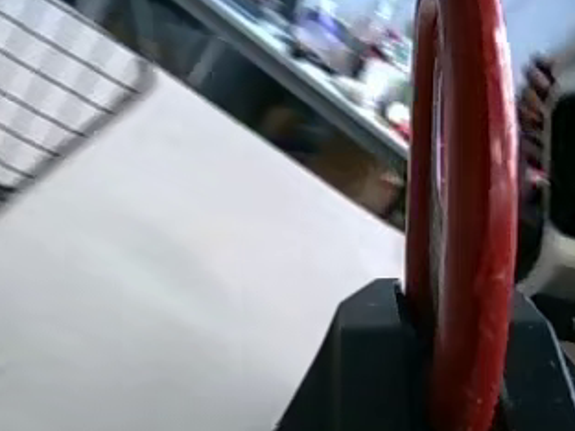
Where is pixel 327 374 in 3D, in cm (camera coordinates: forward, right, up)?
(7.0, 0.4, -1.5)

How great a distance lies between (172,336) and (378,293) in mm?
224

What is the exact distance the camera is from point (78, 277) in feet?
0.970

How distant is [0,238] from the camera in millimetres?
291

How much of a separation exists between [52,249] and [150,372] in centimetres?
7.1

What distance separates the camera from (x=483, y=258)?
0.185ft

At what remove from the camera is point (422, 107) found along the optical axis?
8.7 cm

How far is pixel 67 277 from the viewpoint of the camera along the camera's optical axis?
0.292 meters

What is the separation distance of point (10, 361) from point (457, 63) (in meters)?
0.209

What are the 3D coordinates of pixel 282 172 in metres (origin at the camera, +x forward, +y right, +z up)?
(0.587, -0.002, 0.034)

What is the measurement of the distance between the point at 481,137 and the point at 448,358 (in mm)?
19

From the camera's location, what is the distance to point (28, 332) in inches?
9.89

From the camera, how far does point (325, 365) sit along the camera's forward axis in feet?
0.233

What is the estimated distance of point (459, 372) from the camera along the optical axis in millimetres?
60

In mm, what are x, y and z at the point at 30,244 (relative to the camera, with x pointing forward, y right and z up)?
(299, -100, -12)

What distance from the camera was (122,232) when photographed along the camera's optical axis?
0.344 metres
